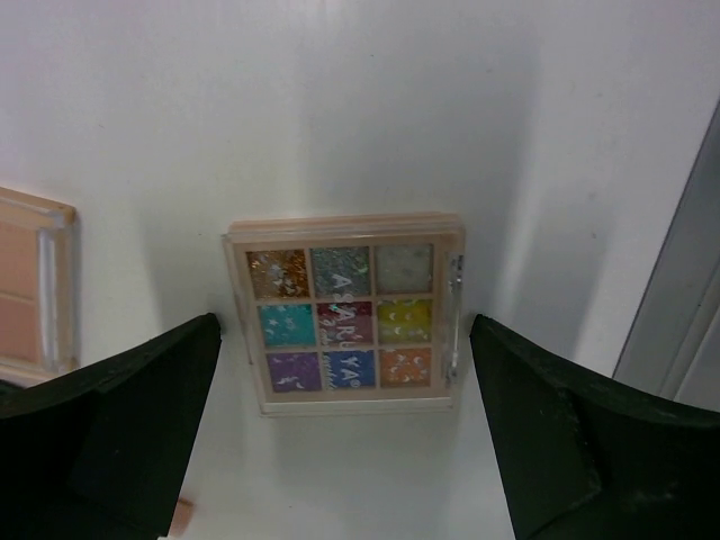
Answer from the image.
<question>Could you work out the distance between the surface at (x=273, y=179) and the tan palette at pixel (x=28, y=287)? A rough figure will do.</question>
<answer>about 9 cm</answer>
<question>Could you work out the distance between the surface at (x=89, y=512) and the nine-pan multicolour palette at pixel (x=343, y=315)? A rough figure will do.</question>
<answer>about 8 cm</answer>
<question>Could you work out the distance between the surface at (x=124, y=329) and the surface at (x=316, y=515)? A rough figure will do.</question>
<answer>about 12 cm</answer>
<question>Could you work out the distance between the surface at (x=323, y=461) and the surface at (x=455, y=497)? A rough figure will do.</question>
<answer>about 6 cm</answer>
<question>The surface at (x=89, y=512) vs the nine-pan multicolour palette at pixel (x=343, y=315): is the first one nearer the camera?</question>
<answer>yes</answer>
